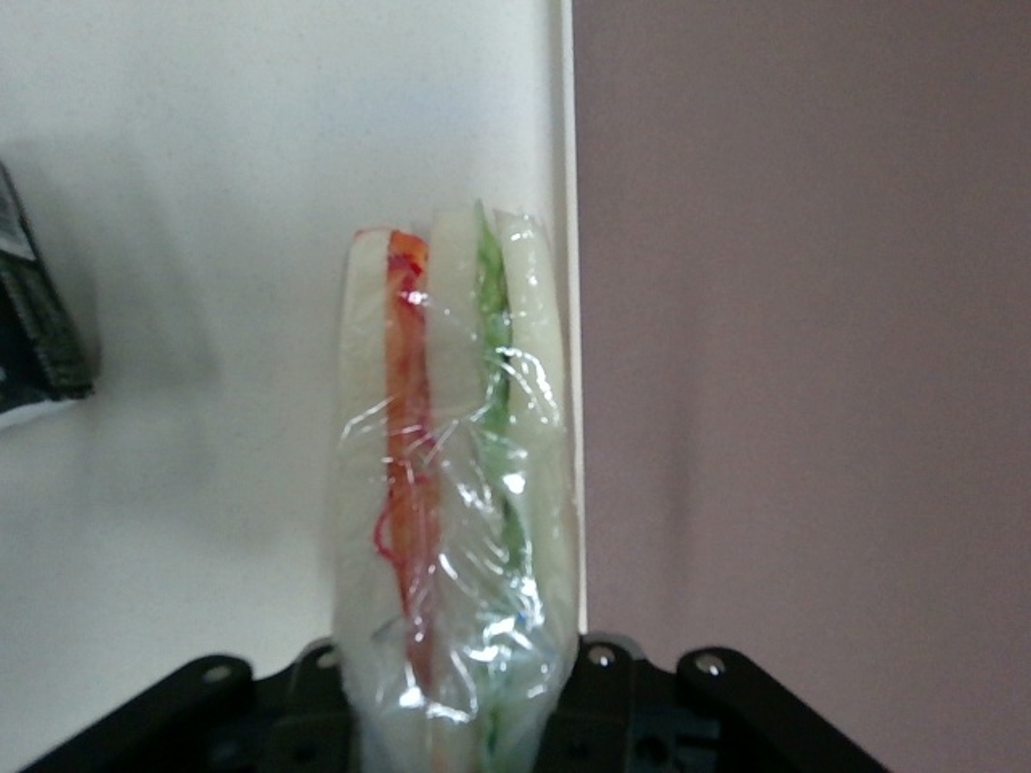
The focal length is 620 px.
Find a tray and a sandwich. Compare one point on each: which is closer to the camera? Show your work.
Tray: at (195, 226), depth ≈ 17.7 cm
Sandwich: at (453, 516), depth ≈ 12.1 cm
Depths: 12.1 < 17.7
Answer: sandwich
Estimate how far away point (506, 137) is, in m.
0.193
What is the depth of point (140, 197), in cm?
17.4
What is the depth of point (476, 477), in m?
0.125
